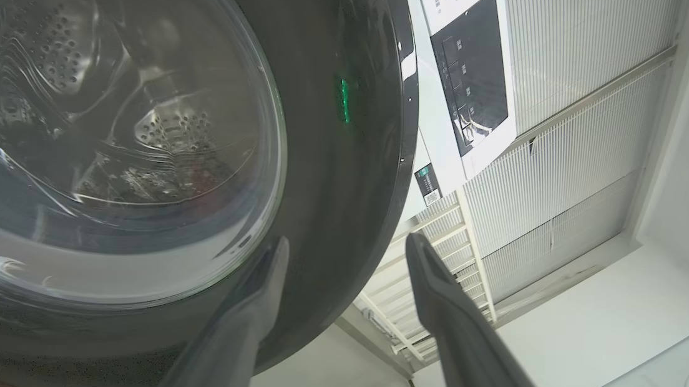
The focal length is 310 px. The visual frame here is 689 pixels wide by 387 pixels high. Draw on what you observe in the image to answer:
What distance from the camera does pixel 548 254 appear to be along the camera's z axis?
227.7cm

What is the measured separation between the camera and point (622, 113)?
1669 mm

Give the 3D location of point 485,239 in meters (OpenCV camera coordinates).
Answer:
(0.943, 0.310, 1.989)

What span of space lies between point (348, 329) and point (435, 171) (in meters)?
1.831

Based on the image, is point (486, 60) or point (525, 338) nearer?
point (486, 60)

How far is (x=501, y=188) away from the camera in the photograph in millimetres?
1765

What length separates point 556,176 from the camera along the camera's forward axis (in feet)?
5.997

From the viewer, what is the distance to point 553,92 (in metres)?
1.492

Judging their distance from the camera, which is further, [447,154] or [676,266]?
[676,266]

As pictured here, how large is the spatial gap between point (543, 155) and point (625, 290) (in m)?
1.377

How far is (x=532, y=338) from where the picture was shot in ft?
7.318

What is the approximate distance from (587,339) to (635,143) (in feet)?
4.553

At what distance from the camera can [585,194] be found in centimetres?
198.4

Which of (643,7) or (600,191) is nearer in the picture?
(643,7)

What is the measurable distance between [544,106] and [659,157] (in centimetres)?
104.7

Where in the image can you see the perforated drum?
(59,38)

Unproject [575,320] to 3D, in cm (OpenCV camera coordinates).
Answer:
(173.7, 94.8, 214.6)

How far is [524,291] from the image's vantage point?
8.087ft
